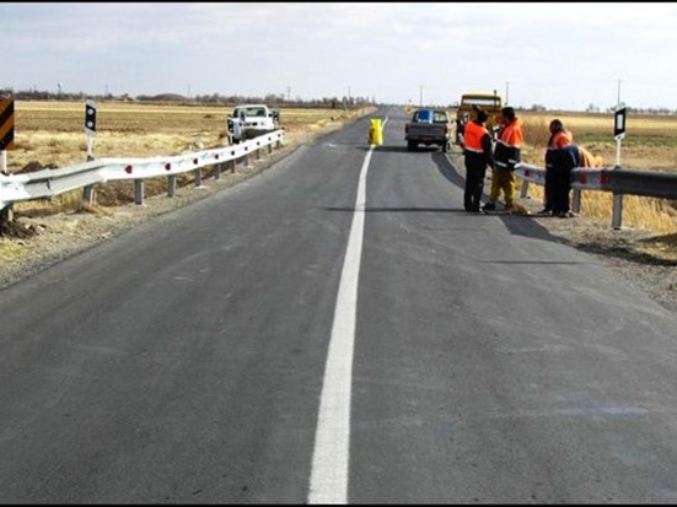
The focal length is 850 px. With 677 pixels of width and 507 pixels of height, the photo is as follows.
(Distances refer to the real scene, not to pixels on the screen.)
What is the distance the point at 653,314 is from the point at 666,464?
11.9 ft

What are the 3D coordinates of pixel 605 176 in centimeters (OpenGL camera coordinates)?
(440, 128, -1402)

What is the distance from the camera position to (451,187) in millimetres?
21423

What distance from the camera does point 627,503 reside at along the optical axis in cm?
387

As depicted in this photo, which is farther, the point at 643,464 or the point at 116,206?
the point at 116,206

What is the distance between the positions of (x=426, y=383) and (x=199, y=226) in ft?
26.3

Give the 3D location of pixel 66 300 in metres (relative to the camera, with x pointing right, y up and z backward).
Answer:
(-2.51, -0.43, -7.89)

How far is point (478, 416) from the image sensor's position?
500 cm

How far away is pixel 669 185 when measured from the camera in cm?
1212

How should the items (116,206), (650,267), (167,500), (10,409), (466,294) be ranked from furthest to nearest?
(116,206) > (650,267) > (466,294) > (10,409) > (167,500)

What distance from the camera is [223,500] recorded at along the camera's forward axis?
3.91 meters

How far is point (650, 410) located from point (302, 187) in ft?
50.3

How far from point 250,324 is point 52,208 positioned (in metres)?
8.88

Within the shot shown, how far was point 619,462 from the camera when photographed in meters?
4.34

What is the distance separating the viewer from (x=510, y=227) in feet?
44.9

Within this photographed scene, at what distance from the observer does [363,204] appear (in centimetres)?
1639

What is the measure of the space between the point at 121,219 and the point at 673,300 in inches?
352

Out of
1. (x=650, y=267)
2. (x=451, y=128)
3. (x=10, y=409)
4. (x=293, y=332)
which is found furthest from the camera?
(x=451, y=128)

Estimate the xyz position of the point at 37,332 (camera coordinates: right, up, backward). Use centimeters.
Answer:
(-238, -62, -673)

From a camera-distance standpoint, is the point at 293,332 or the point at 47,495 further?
the point at 293,332

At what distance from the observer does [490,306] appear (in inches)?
309

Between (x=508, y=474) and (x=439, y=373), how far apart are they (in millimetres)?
1636

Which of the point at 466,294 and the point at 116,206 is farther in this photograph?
the point at 116,206
